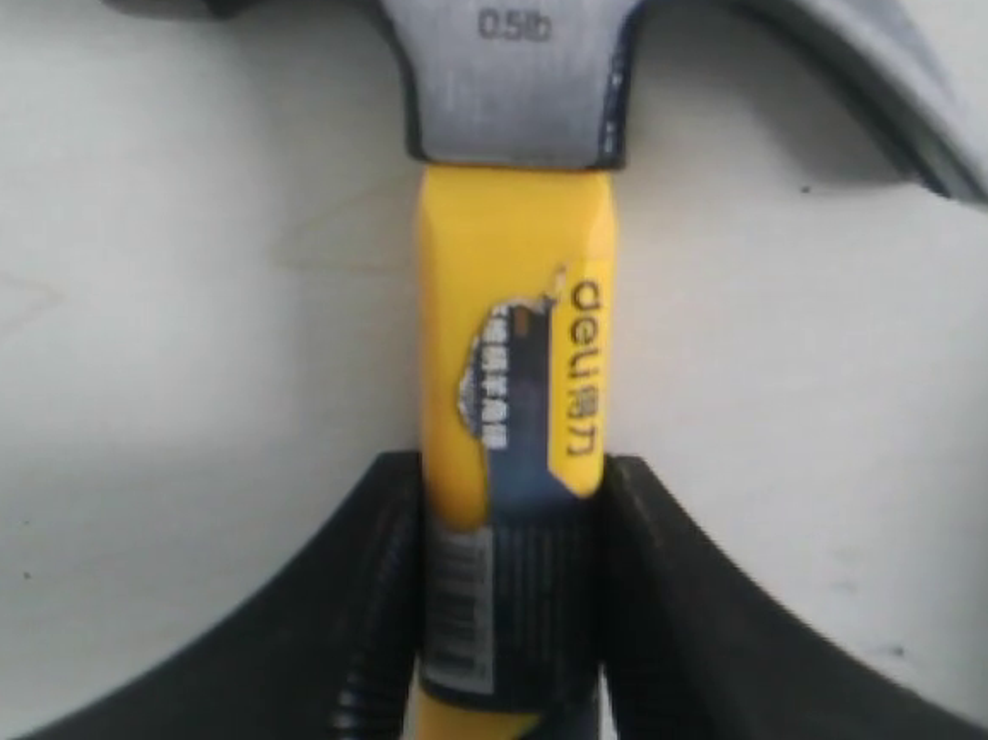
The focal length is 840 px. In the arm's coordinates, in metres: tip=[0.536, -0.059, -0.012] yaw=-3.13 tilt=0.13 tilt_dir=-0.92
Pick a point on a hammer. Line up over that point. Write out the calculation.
Hammer: at (508, 17)
Going straight down, the gripper lands at: (519, 516)
Error right in the picture ≈ 0.000 m
Error up in the picture ≈ 0.066 m
Picture right, in the arm's axes = (cos(yaw), sin(yaw)) = (cos(-3.13), sin(-3.13)) = (-1.000, -0.012)
Picture up, in the arm's axes = (-sin(yaw), cos(yaw)) = (0.012, -1.000)
Move = error right × picture right + error up × picture up = 0.000 × (-1.000, -0.012) + 0.066 × (0.012, -1.000) = (0.001, -0.066) m
New position = tip + move = (0.536, -0.059) + (0.001, -0.066) = (0.537, -0.125) m
Distance to move = √(0.001² + (-0.066)²) = 0.066 m
Lined up already (within 0.02 m)? 0.066 ≥ 0.02, so no
